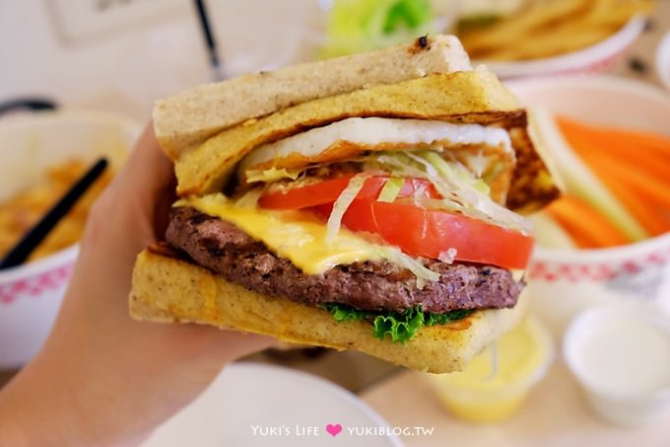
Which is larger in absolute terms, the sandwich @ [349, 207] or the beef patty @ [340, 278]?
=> The sandwich.
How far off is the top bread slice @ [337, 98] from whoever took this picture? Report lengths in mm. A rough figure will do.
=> 312 mm.
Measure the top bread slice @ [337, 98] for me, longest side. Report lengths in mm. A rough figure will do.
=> 106 mm.
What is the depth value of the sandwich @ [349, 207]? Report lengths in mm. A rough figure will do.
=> 313 mm.
